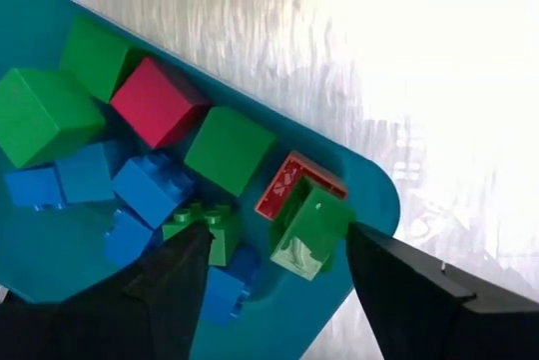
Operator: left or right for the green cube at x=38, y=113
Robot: Left
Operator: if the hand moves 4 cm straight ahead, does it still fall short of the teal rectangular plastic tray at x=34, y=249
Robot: Yes
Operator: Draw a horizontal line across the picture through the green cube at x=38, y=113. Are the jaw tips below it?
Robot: Yes
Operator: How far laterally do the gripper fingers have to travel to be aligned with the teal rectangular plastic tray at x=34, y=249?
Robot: Left: 13.2 cm
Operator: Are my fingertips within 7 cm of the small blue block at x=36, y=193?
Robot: No
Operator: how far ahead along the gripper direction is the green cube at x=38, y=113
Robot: About 3.2 cm
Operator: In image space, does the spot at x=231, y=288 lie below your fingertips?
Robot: Yes
